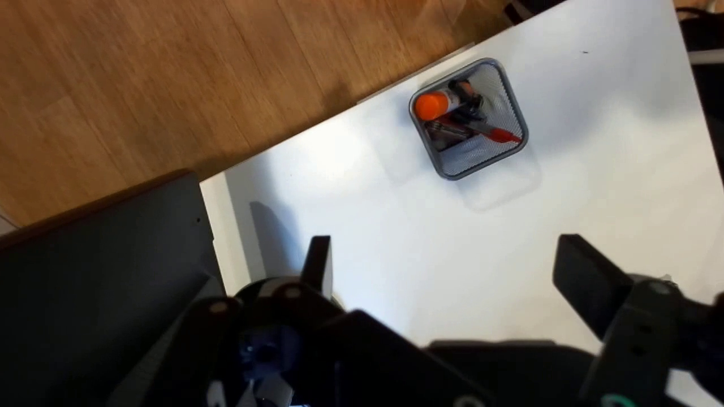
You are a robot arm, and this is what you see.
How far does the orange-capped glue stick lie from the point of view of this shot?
About 41.6 centimetres.
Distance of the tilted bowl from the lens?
Tilted bowl not visible.
